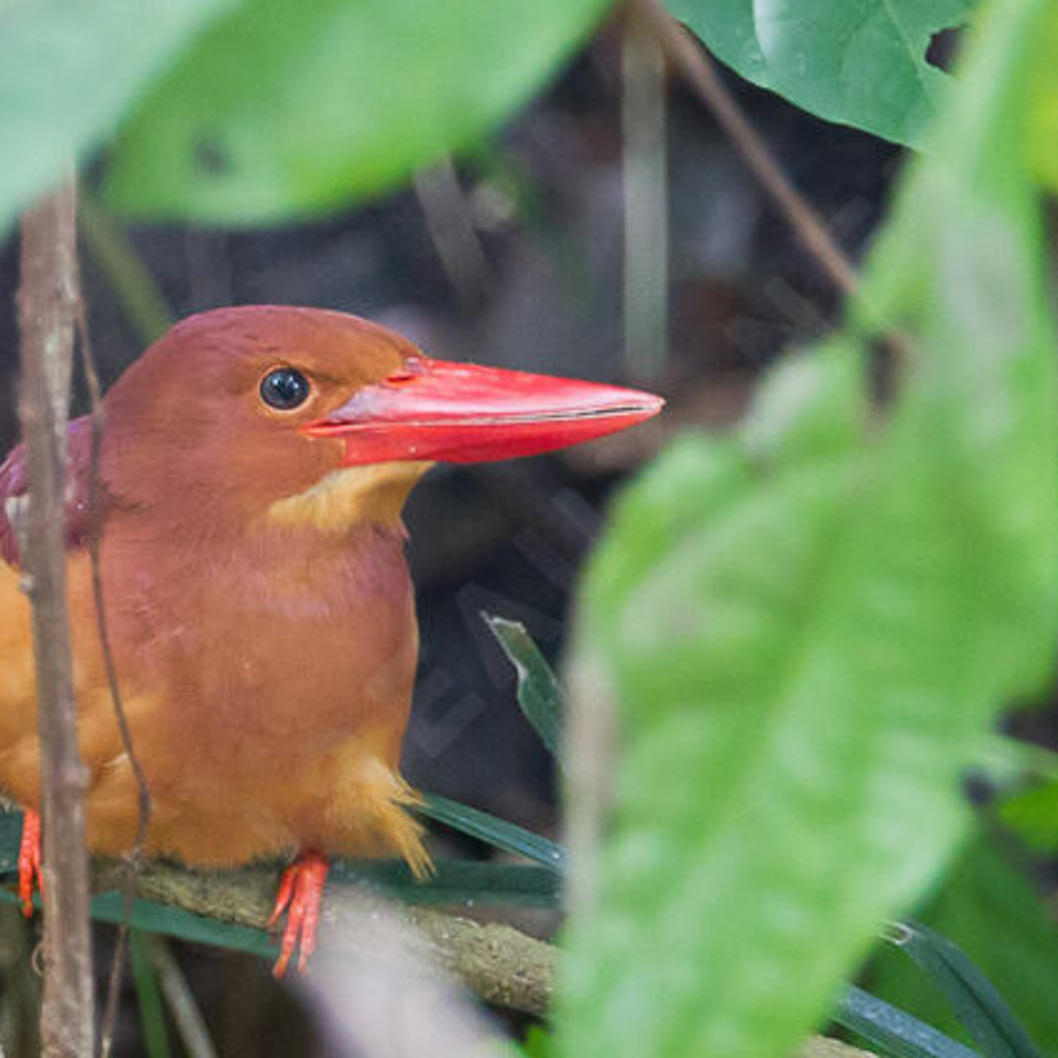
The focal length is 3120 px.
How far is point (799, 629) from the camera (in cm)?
26.7
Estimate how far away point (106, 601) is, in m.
0.49
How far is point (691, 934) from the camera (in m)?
0.27
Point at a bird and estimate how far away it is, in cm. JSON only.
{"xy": [243, 591], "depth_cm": 50.6}
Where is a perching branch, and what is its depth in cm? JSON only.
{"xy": [468, 954], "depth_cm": 48.9}
